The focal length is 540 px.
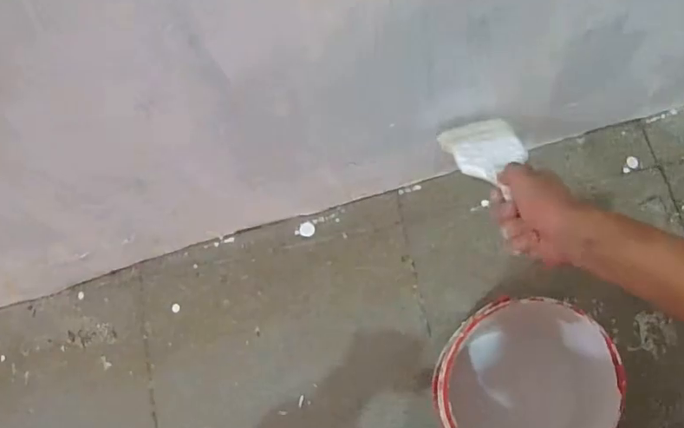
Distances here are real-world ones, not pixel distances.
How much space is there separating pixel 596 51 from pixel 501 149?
6.24 inches

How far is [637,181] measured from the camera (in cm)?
69.1

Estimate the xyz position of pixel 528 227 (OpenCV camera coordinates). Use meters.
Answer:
(0.165, 0.013, 0.456)

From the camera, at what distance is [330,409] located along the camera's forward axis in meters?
0.645

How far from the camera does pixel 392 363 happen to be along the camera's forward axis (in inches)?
25.75

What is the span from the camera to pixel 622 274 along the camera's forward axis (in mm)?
370

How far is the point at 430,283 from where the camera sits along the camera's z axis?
0.691m

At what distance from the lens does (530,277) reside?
675 mm

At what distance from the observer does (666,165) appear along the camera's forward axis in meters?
0.689

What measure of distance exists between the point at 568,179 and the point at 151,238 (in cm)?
58.4

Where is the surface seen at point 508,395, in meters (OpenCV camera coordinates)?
(0.198, 0.225, 0.604)

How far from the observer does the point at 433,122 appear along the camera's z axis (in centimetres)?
59.2

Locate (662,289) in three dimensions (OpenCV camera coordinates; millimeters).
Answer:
(232, 58, 338)

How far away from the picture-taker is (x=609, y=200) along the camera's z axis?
2.254 feet
